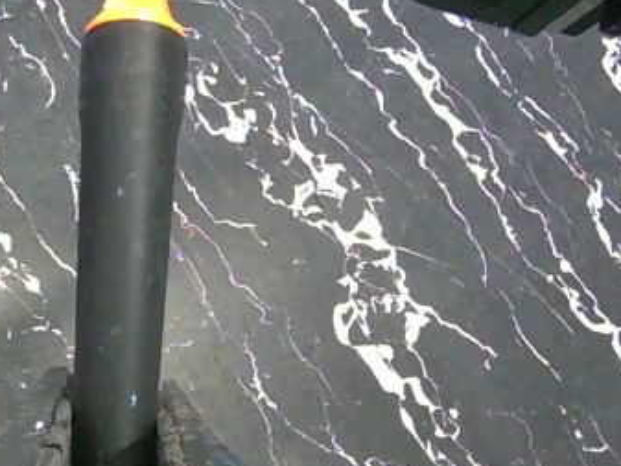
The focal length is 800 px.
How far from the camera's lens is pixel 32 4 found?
1.218 ft

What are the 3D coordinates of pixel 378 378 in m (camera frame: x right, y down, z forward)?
(0.030, 0.067, 0.381)

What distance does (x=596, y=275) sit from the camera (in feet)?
1.574

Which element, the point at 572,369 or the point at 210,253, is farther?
the point at 572,369

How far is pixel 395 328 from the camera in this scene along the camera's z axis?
39.7cm

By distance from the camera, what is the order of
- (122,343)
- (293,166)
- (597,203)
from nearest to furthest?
(122,343), (293,166), (597,203)

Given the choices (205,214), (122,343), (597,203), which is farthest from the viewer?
(597,203)

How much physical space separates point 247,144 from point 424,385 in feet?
0.469

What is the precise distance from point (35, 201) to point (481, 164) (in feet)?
0.832

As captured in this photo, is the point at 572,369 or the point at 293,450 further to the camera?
the point at 572,369

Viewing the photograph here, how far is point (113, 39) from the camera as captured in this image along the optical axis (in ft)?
0.377

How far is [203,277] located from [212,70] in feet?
0.373

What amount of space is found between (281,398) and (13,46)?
0.202 meters

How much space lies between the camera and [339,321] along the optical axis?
1.256ft

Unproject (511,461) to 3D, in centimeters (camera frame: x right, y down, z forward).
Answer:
(9.2, 10.8, 39.8)

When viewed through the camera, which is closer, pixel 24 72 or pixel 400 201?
pixel 24 72

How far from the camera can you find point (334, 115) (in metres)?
0.436

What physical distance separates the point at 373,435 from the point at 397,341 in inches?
1.94

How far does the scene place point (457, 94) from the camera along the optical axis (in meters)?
0.488

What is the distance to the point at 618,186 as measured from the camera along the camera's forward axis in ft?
1.709

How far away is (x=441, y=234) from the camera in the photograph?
0.437 metres

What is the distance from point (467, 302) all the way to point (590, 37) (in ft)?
0.777

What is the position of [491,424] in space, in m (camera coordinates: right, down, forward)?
(0.083, 0.092, 0.401)
